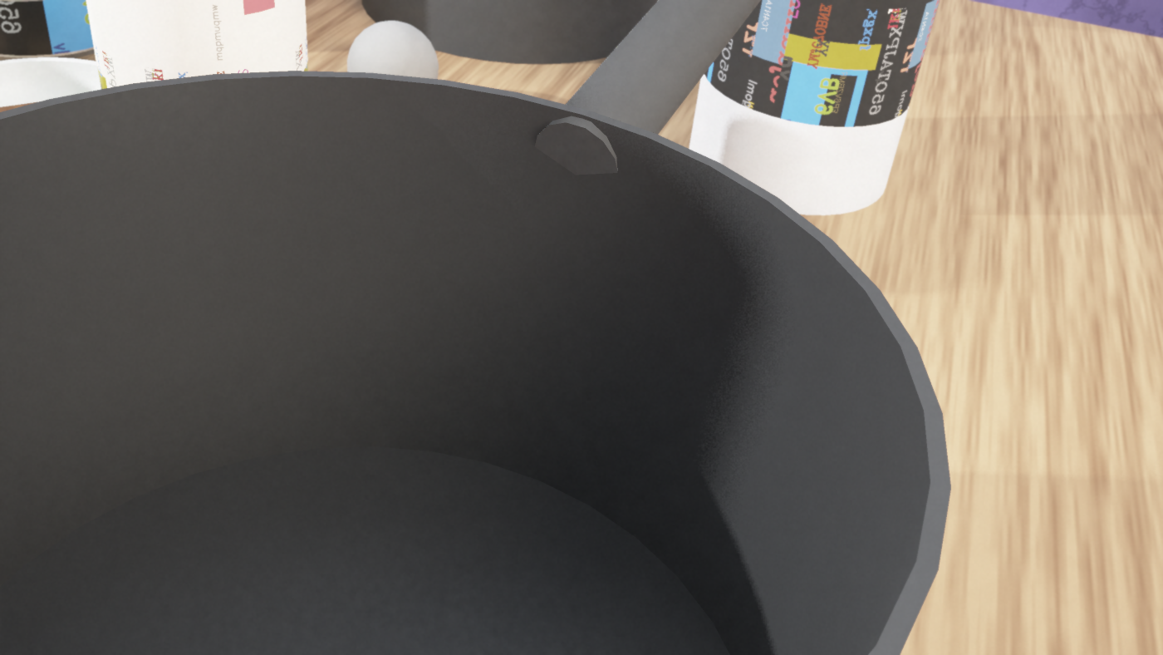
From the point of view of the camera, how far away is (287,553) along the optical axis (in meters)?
0.285

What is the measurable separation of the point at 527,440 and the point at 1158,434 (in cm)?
21.2

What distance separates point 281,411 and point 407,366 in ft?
0.121

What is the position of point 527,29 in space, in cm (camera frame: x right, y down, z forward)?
(-2.6, -14.7, 55.1)

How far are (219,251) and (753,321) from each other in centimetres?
13.0

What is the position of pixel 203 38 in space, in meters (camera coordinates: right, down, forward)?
(-0.112, -0.086, 0.333)

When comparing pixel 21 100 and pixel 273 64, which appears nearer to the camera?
pixel 273 64

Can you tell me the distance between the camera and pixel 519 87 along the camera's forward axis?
539 mm

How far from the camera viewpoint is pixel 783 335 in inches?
9.15

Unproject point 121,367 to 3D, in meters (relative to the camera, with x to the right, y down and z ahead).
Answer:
(-0.112, 0.010, 0.274)

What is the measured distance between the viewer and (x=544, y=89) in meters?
0.540

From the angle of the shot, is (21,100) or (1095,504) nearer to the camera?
(1095,504)

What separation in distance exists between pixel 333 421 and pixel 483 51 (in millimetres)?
296

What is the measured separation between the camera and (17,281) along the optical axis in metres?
0.243

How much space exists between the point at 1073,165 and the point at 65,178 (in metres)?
0.449

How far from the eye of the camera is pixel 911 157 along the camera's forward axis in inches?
20.40

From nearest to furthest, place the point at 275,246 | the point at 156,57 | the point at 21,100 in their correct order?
the point at 275,246 → the point at 156,57 → the point at 21,100

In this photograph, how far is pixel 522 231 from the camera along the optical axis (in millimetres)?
275

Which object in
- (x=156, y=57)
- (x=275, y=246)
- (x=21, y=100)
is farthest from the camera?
(x=21, y=100)

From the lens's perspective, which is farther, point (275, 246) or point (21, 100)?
point (21, 100)

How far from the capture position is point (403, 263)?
0.937 ft

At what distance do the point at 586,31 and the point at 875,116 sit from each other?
0.177m

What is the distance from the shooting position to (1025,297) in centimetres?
42.8
